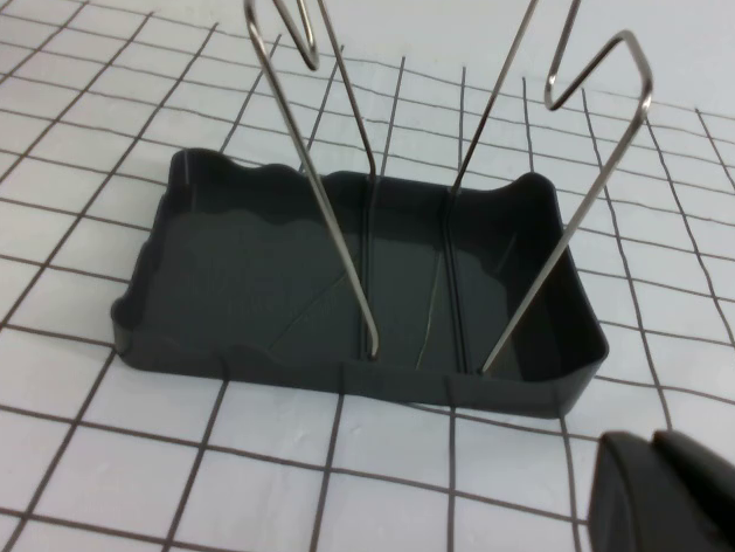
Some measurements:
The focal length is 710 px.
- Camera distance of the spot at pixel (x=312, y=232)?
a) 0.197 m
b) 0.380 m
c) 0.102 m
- b
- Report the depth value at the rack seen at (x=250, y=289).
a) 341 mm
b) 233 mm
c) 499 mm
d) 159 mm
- a
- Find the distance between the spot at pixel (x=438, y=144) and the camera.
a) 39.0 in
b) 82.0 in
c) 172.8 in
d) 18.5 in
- d
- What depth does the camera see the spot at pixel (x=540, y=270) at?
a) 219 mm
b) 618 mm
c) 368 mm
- c
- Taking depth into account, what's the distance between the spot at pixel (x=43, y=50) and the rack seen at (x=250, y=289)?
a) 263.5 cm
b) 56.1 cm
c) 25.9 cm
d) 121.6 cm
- c
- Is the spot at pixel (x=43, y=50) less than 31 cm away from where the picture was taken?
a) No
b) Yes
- a
